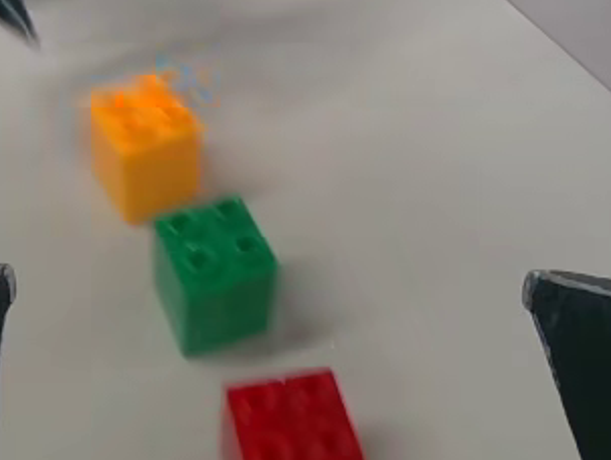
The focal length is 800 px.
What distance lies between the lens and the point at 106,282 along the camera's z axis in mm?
270

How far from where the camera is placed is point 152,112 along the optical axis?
0.270 m

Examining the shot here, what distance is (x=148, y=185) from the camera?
0.276 m

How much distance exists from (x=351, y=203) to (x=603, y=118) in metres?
0.125

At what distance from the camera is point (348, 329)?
271 mm

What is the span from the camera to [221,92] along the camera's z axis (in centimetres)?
33.4

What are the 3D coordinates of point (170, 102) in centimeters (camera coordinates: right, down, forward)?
(-4.6, -4.4, 27.4)

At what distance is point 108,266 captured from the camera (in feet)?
0.901

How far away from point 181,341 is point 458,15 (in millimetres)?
224

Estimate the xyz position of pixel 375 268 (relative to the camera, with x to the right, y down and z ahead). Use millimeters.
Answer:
(24, 13, 287)

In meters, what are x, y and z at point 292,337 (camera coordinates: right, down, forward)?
(-0.005, 0.035, 0.266)

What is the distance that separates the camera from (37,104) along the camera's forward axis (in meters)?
0.317

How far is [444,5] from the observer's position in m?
0.394

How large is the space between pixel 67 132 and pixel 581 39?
9.52 inches

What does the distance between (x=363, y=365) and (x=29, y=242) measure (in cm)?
12.3

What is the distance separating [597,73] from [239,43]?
6.35 inches

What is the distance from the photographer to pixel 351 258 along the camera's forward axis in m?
0.288
